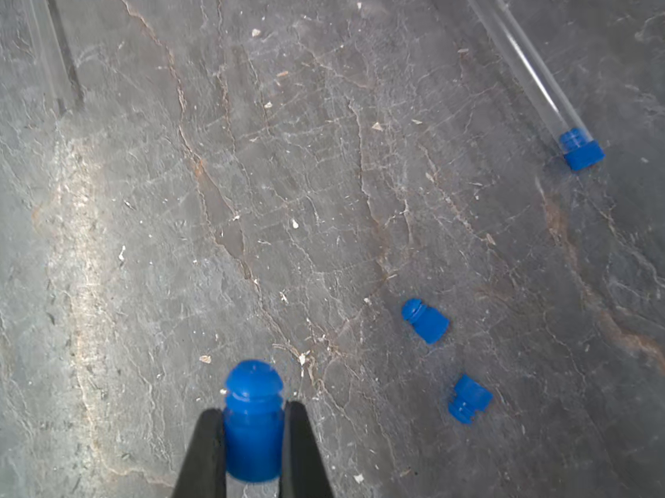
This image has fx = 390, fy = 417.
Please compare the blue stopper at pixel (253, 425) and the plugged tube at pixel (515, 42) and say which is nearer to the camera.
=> The blue stopper
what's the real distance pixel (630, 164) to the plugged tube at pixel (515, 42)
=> ~9.6 centimeters
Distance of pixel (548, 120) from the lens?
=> ~27.1 centimeters
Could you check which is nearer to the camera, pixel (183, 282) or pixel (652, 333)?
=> Pixel (183, 282)
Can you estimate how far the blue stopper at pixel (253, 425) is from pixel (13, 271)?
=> ~20.1 centimeters
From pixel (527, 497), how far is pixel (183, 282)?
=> ~21.4 centimeters
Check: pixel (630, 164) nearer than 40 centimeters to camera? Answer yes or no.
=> Yes
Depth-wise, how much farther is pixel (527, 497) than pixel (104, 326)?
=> ~4.3 centimeters
